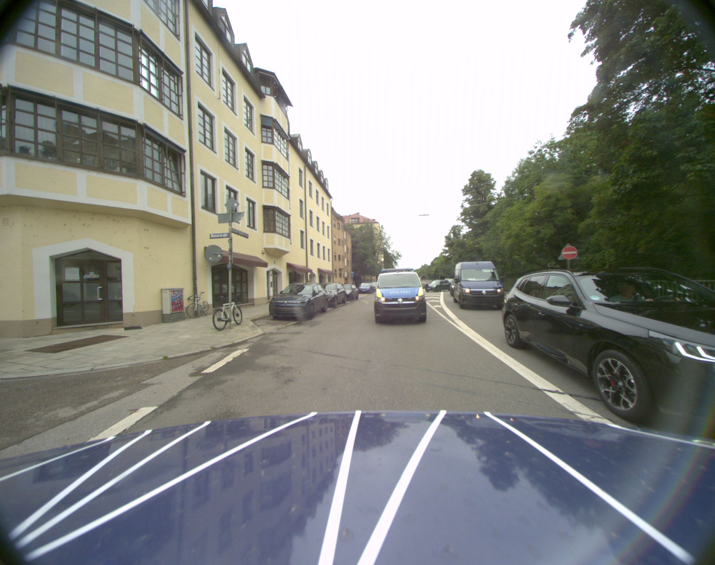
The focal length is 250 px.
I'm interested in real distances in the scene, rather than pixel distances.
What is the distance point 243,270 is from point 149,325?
712cm

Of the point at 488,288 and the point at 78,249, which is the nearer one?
the point at 78,249

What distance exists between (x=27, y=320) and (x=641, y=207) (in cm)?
2097

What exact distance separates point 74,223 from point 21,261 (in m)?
1.60

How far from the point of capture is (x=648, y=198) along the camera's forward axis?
9.42m

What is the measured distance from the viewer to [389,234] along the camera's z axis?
66610mm

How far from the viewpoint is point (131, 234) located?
28.4 feet

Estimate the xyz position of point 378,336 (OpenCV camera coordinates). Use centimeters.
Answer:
(60, 158, 778)

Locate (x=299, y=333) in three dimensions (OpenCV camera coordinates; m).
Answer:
(-2.08, 1.69, 8.84)

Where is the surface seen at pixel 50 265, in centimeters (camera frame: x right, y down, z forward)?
(-949, -60, 773)

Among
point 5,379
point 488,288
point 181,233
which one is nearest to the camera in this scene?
point 5,379

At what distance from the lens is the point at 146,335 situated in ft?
26.9

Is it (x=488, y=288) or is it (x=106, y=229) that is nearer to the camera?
(x=106, y=229)

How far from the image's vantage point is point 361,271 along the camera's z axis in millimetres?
57426

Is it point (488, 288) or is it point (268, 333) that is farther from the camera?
point (488, 288)

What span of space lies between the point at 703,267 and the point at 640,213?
19.8 ft

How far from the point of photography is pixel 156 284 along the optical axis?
31.0 ft

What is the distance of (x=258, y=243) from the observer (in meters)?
16.9

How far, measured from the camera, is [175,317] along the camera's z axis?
9.82 meters

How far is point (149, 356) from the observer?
6.26 metres

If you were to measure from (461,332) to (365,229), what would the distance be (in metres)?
60.5

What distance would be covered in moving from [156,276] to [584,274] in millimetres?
25645

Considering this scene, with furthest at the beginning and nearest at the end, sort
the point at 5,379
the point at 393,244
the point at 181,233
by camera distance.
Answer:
the point at 393,244 → the point at 181,233 → the point at 5,379
